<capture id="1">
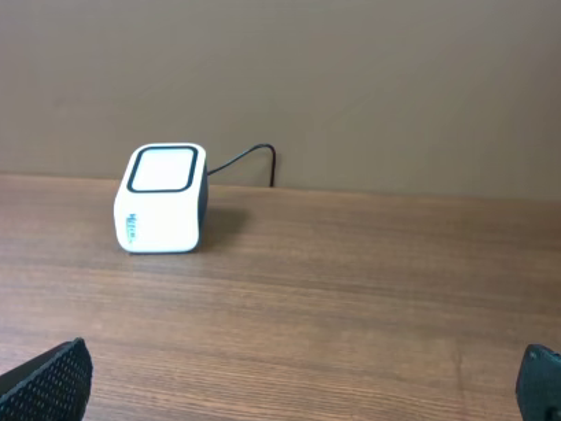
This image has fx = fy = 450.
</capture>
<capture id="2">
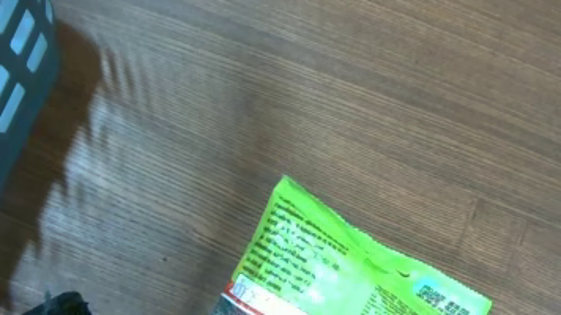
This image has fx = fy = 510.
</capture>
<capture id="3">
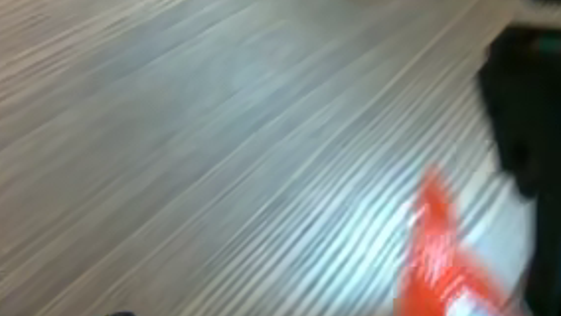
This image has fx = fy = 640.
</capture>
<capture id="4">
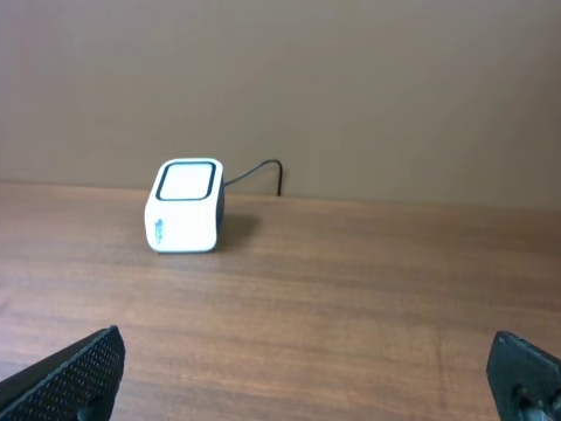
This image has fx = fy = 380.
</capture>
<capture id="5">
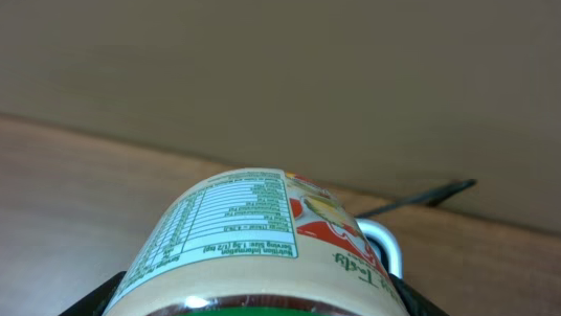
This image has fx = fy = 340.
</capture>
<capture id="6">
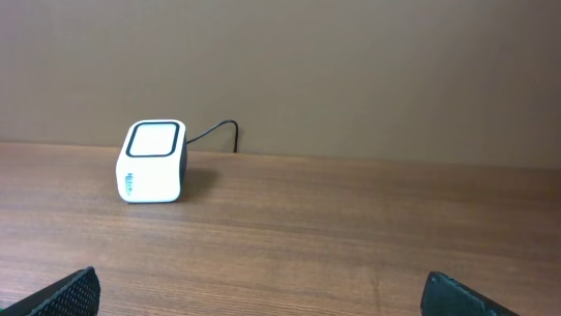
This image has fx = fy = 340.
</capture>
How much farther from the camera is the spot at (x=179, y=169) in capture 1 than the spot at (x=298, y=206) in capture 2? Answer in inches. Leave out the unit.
8.6
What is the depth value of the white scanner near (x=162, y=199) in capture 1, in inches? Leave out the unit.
18.8
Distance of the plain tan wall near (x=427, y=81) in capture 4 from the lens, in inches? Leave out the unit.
20.7
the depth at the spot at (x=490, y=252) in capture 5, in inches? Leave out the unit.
12.5
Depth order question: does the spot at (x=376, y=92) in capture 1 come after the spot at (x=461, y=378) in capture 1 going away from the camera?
Yes.
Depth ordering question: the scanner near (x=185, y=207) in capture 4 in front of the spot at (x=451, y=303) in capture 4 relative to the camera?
No.
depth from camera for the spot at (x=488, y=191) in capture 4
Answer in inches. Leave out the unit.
22.7
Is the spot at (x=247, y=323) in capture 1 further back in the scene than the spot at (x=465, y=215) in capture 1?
No.
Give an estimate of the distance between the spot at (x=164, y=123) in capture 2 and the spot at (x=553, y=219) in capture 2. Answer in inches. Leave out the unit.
10.5
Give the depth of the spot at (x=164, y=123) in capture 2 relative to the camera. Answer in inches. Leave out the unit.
13.4
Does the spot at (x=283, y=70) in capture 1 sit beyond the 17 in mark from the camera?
Yes.
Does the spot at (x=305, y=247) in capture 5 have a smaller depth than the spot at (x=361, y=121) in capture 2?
Yes.
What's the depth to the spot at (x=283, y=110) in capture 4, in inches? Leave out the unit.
23.1
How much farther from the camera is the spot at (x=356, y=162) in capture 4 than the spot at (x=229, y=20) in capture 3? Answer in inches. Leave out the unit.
8.8
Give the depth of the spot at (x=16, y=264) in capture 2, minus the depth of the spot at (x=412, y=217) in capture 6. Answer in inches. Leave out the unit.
-5.8
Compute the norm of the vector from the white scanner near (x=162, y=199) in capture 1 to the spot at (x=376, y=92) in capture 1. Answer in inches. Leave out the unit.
11.7
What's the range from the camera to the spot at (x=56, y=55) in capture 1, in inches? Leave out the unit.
24.5
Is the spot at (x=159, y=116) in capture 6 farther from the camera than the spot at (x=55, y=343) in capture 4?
Yes.
